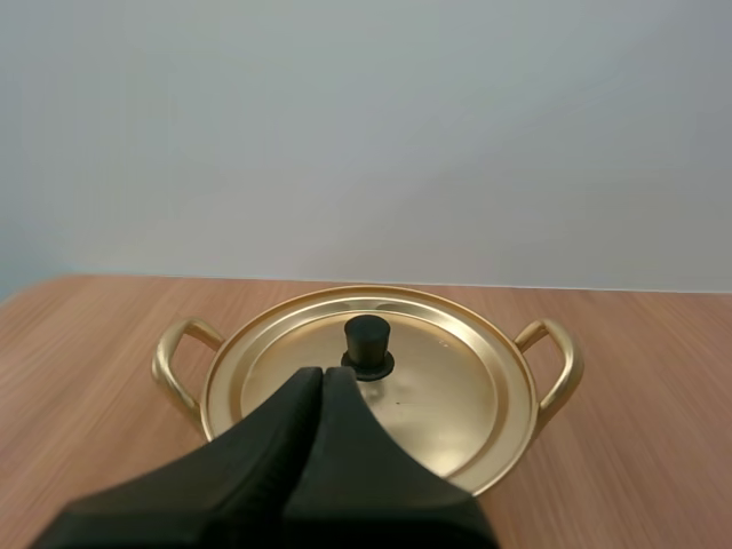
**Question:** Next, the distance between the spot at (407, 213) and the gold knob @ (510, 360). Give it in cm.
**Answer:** not in view

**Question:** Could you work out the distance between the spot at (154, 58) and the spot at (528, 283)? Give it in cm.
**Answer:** 38.2cm

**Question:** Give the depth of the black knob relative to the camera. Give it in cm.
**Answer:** 21.4cm

